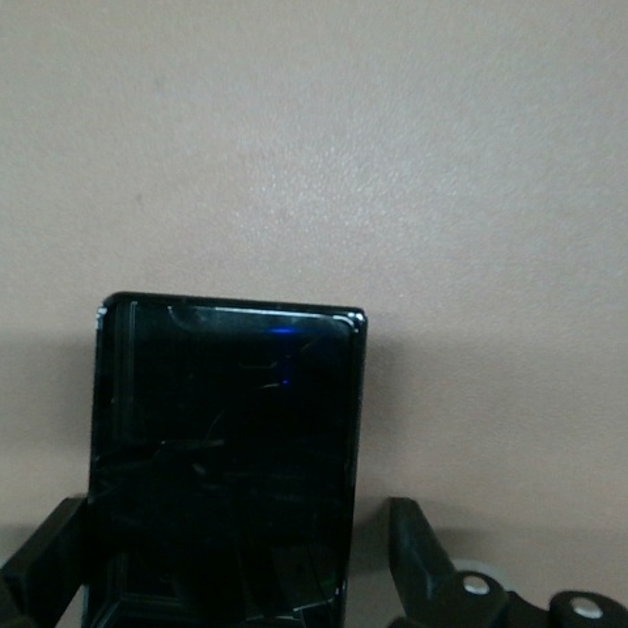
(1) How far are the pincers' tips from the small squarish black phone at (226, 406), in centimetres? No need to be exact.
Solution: about 5cm
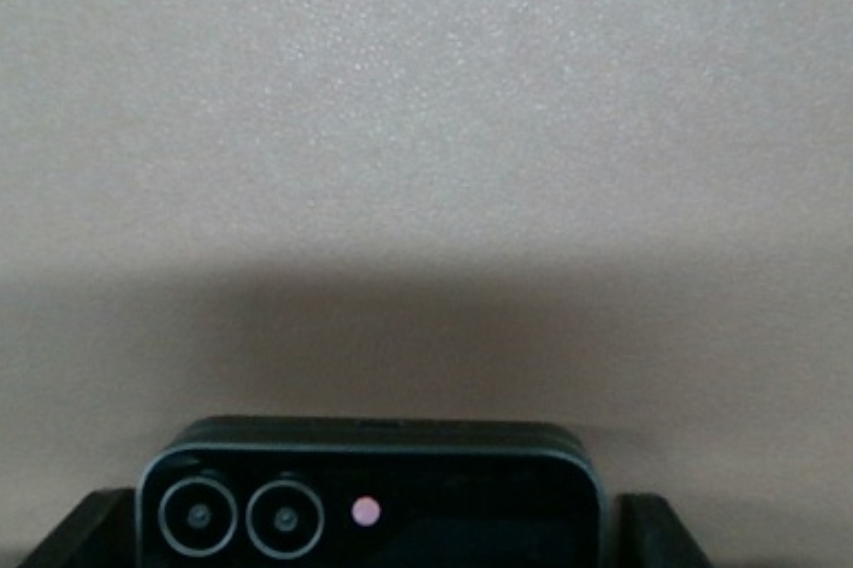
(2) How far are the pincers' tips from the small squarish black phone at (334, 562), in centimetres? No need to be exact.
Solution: about 4cm
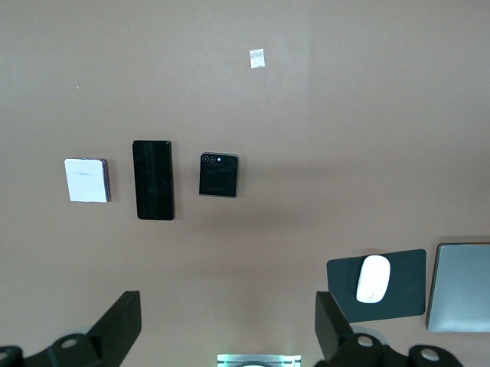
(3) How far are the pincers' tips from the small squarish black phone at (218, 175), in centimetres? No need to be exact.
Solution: about 42cm
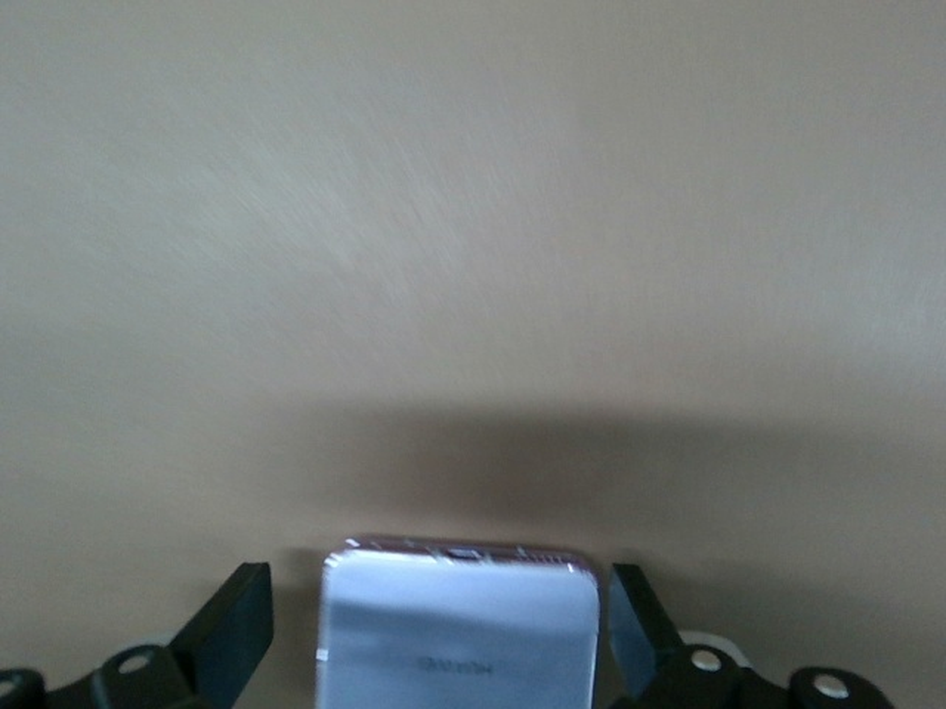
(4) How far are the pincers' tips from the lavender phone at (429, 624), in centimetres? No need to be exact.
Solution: about 2cm
